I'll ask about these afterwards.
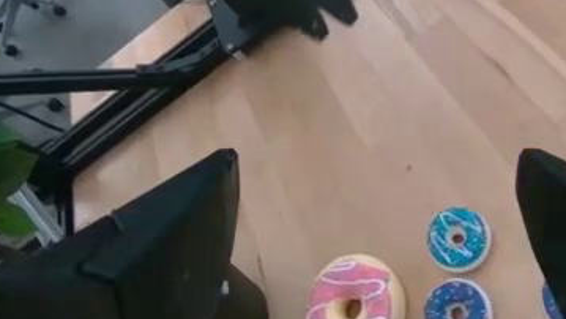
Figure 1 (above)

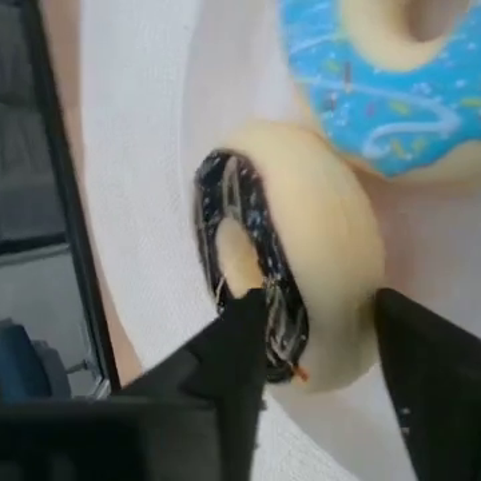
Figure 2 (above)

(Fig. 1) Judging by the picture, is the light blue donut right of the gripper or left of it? Right
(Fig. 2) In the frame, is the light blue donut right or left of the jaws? Right
